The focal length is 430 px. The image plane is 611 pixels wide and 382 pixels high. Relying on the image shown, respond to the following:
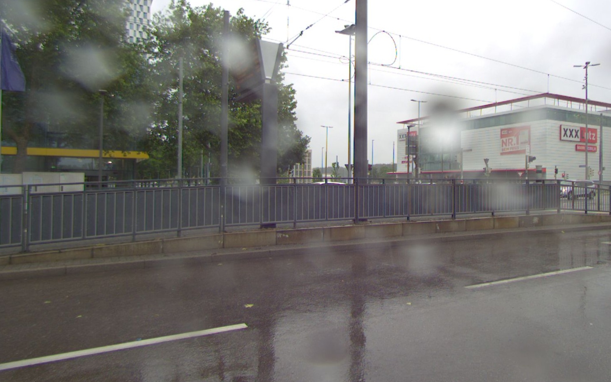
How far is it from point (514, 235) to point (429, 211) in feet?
7.08

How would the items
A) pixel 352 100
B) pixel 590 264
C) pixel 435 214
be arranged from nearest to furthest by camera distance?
1. pixel 590 264
2. pixel 352 100
3. pixel 435 214

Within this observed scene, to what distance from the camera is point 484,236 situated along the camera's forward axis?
9.96 metres

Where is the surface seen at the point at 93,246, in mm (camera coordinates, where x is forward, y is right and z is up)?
(6994, -3195, -797)

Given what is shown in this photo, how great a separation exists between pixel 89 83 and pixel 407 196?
3196cm

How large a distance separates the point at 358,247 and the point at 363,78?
3699 mm

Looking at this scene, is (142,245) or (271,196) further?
(271,196)

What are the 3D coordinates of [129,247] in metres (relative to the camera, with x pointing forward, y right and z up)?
(7.26, -2.78, -0.86)

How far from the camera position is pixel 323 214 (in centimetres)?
896

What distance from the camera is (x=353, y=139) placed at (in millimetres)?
9584

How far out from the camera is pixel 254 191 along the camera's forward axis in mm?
8284

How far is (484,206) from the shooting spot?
1101 cm

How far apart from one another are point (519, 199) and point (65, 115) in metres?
38.3

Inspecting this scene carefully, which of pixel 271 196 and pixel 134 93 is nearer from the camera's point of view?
pixel 271 196

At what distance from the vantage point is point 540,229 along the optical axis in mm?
11041

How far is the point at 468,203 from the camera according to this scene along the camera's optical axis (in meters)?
10.7

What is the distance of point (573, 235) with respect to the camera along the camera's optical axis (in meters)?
12.5

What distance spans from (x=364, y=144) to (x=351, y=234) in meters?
2.04

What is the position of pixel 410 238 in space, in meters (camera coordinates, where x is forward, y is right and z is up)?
(9.07, 2.23, -0.98)

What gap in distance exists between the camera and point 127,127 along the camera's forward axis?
32.7 metres

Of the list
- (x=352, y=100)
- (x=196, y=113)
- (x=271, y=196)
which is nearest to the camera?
(x=271, y=196)

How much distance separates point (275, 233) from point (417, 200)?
367 cm

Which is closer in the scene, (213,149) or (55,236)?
(55,236)
